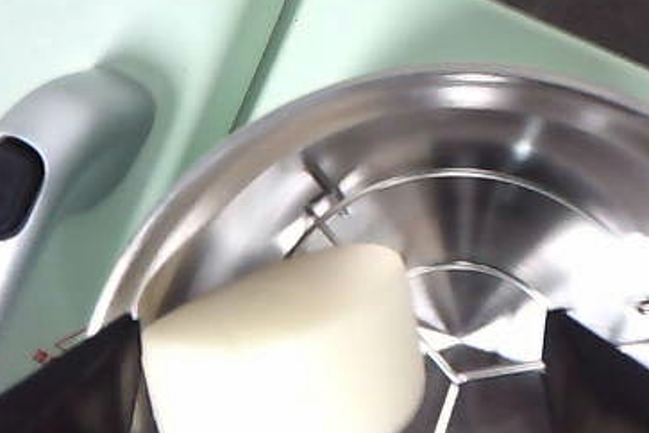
Measure the gap from the fingertips to the smooth loaf-shaped bun located at <290, 373>.
(A) 6.1 inches
(B) 1.3 inches
(C) 3.6 inches
(D) 2.2 inches
Answer: B
